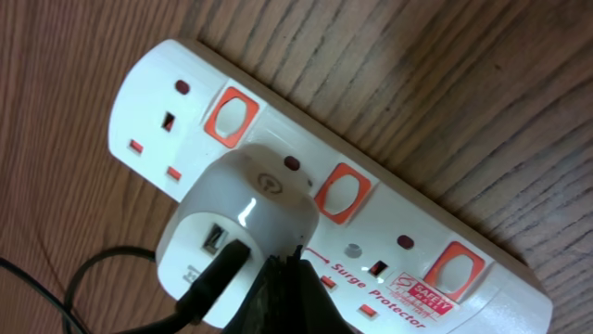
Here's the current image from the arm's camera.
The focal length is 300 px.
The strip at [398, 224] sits 4.6 inches from the camera.
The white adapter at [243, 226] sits 3.6 inches from the camera.
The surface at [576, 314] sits 5.2 inches from the camera.
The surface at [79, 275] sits 9.1 inches from the camera.
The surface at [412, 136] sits 4.9 inches from the camera.
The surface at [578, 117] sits 4.2 inches from the camera.
